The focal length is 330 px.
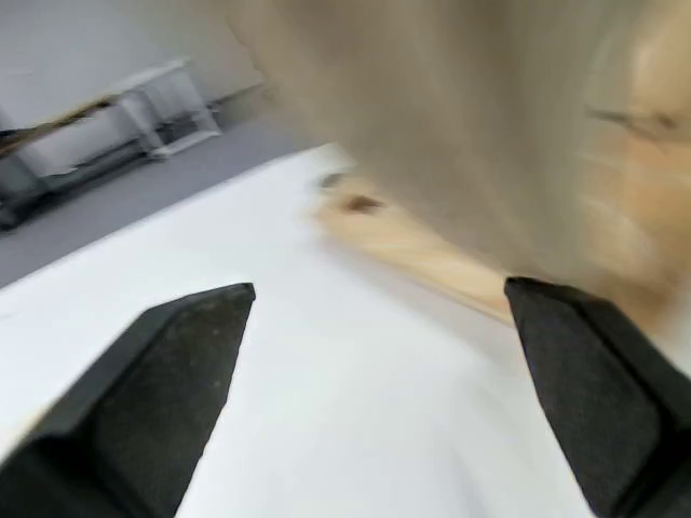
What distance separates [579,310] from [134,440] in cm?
8.4

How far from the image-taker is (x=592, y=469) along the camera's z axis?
6.3 centimetres

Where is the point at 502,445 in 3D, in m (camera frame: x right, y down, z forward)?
(0.057, 0.071, 0.137)

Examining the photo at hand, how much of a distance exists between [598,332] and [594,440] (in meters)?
0.021

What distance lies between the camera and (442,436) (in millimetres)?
147

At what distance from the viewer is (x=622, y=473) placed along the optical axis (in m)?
0.055

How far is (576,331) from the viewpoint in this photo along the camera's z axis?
6.6cm

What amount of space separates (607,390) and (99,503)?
0.084 m

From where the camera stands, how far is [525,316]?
0.085 m

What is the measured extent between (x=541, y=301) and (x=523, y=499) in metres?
0.091

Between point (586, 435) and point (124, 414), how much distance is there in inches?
3.27

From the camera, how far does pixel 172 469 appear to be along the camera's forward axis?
62mm

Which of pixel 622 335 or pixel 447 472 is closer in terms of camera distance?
pixel 622 335

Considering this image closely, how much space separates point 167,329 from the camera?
6.3 cm

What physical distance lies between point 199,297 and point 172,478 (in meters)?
0.037

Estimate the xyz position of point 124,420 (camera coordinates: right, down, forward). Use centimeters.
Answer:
(-3.8, 2.3, 5.2)

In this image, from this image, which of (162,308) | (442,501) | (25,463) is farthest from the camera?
(442,501)

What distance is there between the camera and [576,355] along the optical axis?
0.066 meters

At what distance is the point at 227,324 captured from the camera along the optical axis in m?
0.086

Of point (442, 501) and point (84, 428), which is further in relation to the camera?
point (442, 501)

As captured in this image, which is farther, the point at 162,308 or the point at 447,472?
the point at 447,472

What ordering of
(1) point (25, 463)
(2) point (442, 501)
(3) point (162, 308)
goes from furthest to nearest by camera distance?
(2) point (442, 501)
(3) point (162, 308)
(1) point (25, 463)

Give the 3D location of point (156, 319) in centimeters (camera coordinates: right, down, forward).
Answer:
(-4.1, 0.9, 6.5)
